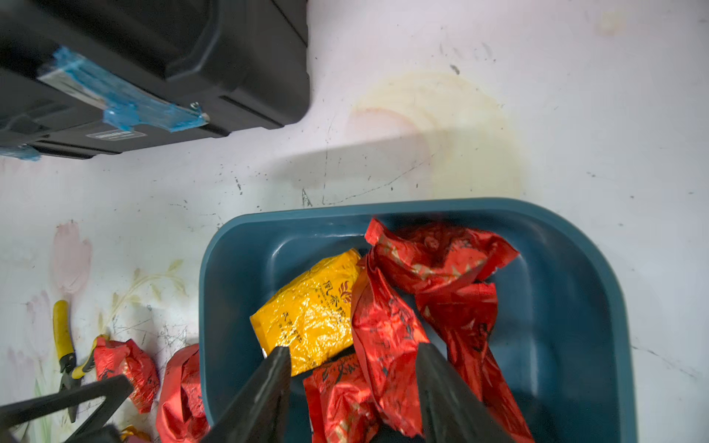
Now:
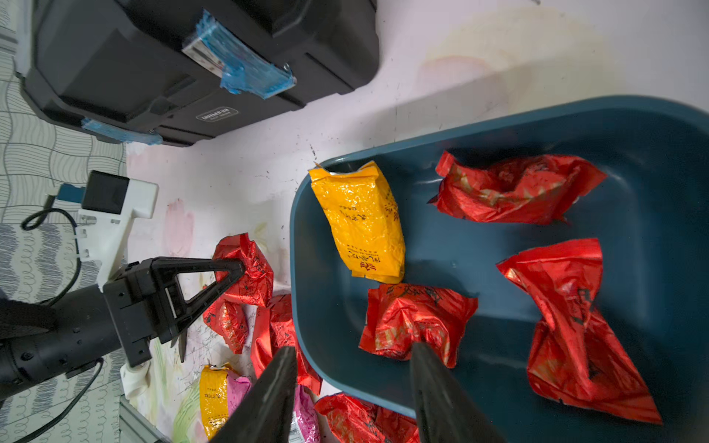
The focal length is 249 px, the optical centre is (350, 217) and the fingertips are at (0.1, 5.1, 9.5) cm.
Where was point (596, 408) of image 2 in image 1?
out of view
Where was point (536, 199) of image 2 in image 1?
[463, 276]
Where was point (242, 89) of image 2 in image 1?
[136, 125]
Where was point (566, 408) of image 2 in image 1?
out of view
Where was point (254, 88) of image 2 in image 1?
[154, 122]
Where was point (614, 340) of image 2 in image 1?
[506, 388]
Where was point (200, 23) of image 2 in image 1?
[59, 52]
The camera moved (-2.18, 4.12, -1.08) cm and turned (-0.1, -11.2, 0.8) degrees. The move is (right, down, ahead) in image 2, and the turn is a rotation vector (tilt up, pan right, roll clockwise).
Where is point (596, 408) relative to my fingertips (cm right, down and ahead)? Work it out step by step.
In image 1: out of view, so can't triangulate
Estimated depth ≈ 13.3 cm
Right of the camera ≈ 13.2 cm
Down from the camera ≈ 9.6 cm
Offset = (right, down, depth) - fingertips = (13.2, 9.6, 13.3) - (0.1, 5.1, 9.5) = (13.1, 4.5, 3.8) cm
If I closed now, would that point be between the fingertips? no
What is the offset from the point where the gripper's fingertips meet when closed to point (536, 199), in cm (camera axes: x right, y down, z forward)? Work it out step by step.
In image 1: (463, 276)
Lens distortion: small
Corrected for the turn = (463, 276) rotated by (0.1, 11.2, -0.8) degrees = (529, 280)
Shift in y = 280 - 199 = 81 px
Pixels from centre = 280 - 217 = 63 px
Depth = (focal length · move down - pixels from centre · move ahead) / shift = (249 · 4.12 - 63 · (-1.08)) / 81 = (1025.88 - (-68.04)) / 81 = 1093.92 / 81 = 13.5 cm
Right of the camera = (x - centre x) · depth / focal length = (536 - 350) · 13.5 / 249 = 10.1 cm
Down from the camera = (y - centre y) · depth / focal length = (199 - 217) · 13.5 / 249 = -1.0 cm
Offset = (right, down, depth) - fingertips = (10.1, -1.0, 13.5) - (0.1, 5.1, 9.5) = (10.0, -6.1, 4.0) cm
If I closed now, would that point be between the fingertips? no
